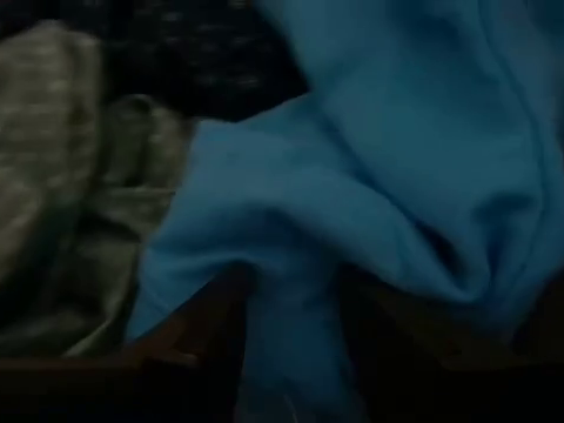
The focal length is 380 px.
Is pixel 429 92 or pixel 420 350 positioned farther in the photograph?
pixel 429 92

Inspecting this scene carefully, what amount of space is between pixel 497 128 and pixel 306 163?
0.048m

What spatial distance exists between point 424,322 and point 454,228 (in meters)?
0.027

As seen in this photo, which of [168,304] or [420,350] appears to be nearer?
[420,350]

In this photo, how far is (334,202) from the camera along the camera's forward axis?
0.089 m

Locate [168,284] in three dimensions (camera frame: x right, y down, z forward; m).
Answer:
(-0.029, 0.019, 0.097)

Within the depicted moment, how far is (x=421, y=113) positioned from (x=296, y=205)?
1.64 inches

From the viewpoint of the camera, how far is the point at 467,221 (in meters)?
0.088

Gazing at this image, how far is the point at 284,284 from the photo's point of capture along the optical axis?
4.02 inches

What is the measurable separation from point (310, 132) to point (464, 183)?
0.139 ft

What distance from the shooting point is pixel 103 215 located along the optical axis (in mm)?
127

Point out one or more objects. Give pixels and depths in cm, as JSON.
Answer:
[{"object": "cloth", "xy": [288, 295], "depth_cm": 10.3}, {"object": "blue garment", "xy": [394, 154], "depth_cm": 9.5}]

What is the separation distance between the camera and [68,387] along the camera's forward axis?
0.035 m

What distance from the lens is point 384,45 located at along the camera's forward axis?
10.3 cm

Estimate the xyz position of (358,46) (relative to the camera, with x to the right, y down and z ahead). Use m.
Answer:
(0.021, -0.045, 0.104)

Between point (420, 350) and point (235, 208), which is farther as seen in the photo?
point (235, 208)

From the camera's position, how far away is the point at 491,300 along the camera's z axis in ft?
0.298

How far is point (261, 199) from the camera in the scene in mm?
90
